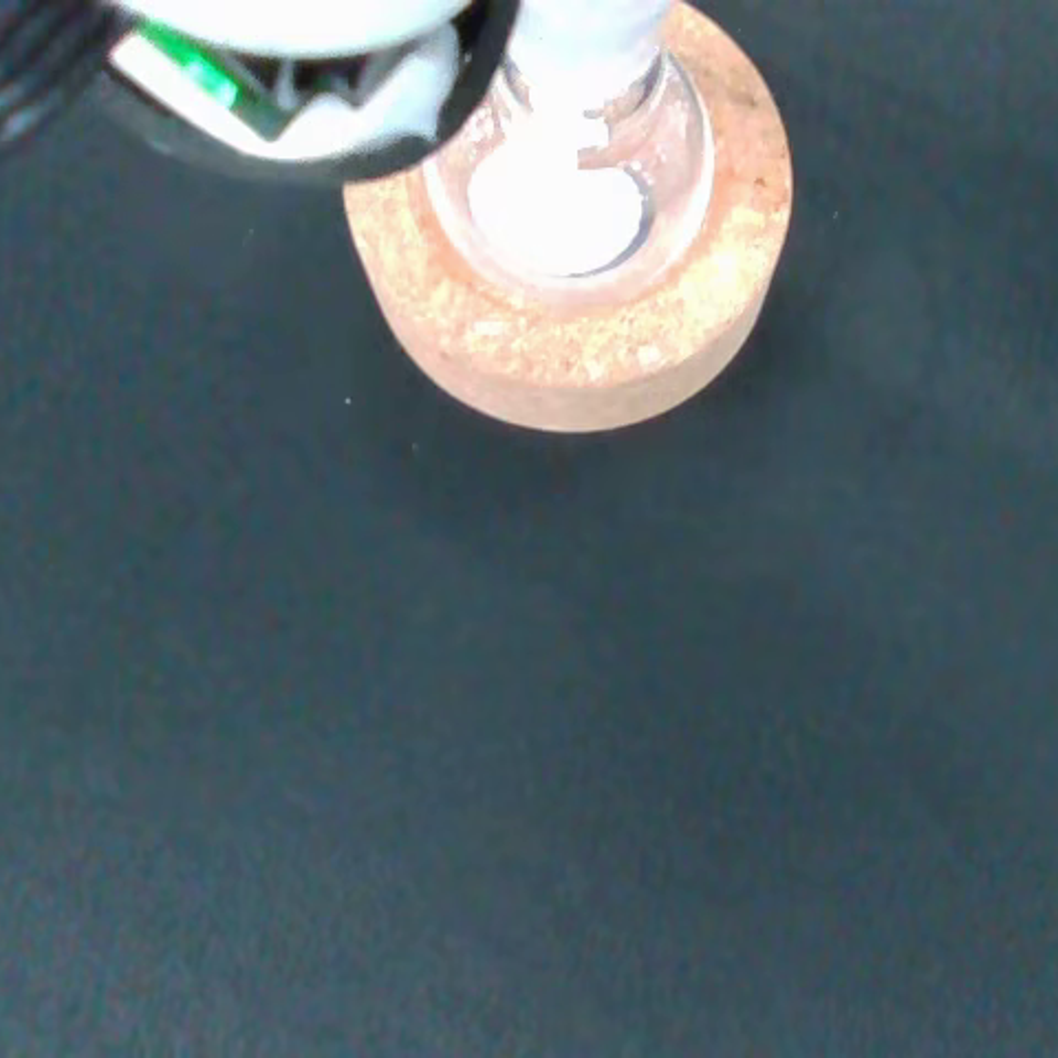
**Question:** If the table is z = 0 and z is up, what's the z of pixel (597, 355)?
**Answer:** 1.1 inches

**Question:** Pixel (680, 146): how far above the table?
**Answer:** 1.5 inches

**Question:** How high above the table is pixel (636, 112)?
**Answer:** 2.2 inches

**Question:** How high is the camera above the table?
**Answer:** 9.7 inches

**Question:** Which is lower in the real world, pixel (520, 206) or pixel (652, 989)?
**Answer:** pixel (652, 989)

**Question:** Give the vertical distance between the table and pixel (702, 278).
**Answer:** 1.1 inches

